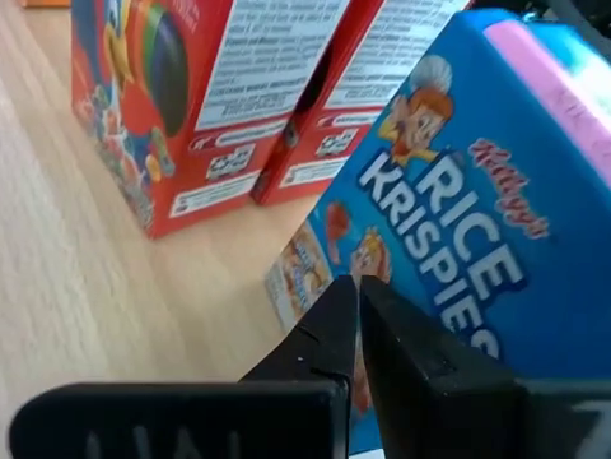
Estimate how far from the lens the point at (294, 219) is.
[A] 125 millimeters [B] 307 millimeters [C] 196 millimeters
C
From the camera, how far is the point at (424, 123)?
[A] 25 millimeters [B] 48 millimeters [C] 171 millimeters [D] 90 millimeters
D
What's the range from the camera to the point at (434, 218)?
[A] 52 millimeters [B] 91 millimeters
B
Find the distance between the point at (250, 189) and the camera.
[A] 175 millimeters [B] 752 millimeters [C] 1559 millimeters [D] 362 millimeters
A
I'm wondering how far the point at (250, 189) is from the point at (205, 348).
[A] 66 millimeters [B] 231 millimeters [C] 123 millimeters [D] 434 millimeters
A
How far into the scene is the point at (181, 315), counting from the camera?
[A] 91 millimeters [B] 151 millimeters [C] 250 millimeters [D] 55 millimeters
B
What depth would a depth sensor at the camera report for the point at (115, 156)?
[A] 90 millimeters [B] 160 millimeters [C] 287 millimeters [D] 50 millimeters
B
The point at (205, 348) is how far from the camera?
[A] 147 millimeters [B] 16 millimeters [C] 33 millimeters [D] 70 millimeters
A
